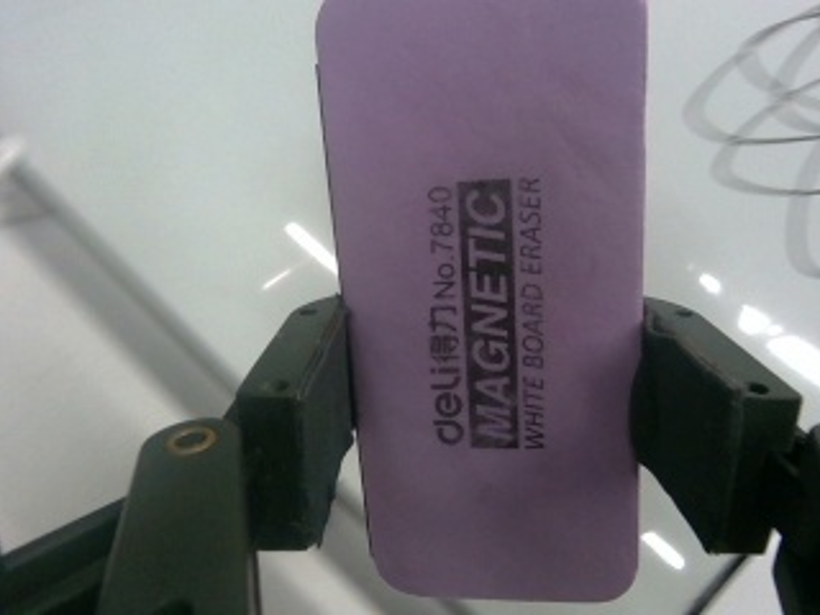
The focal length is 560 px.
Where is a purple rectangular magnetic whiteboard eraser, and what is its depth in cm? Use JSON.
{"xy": [483, 90], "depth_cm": 8.0}
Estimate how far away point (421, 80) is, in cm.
8.1
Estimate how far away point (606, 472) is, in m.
0.092
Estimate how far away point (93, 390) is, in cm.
19.4
